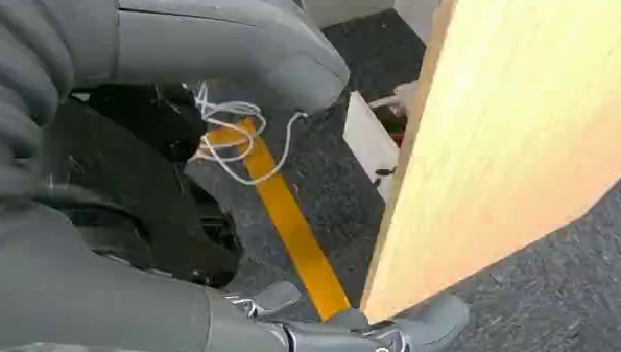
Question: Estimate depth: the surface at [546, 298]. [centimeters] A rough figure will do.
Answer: 83 cm

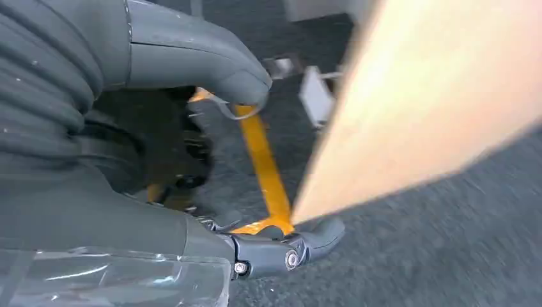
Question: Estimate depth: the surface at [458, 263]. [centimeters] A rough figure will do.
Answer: 75 cm

